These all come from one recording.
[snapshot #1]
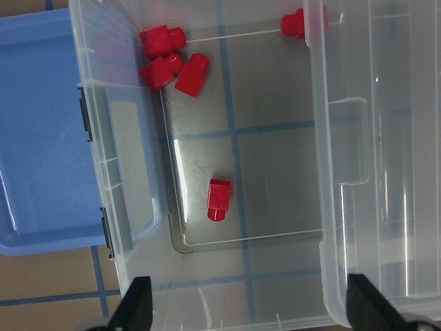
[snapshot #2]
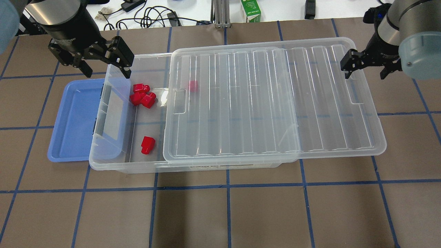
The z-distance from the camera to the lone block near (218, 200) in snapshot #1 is 0.455 m.
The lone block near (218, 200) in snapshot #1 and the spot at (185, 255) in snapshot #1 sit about 0.109 m from each other.
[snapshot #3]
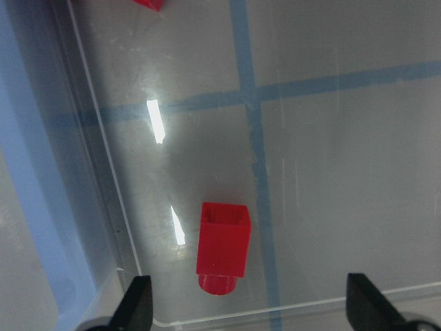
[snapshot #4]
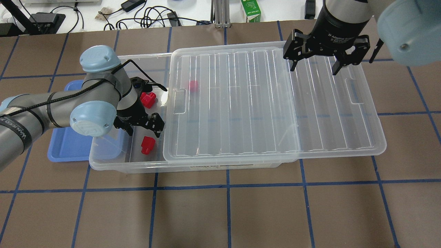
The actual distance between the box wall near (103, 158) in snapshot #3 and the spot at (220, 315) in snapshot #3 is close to 0.153 m.
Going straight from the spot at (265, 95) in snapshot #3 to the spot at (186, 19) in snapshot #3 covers 0.066 m.
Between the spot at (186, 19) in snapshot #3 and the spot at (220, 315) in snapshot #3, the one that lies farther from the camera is the spot at (220, 315) in snapshot #3.
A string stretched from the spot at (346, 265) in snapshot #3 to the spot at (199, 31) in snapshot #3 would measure 0.200 m.
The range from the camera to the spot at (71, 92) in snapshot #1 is 0.447 m.
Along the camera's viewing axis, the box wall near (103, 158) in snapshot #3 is 0.213 m out.
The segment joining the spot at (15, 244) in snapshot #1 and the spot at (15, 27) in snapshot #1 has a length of 0.298 m.
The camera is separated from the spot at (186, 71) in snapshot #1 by 0.414 m.
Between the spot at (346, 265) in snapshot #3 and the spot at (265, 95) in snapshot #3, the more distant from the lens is the spot at (346, 265) in snapshot #3.
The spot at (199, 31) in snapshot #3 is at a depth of 0.189 m.
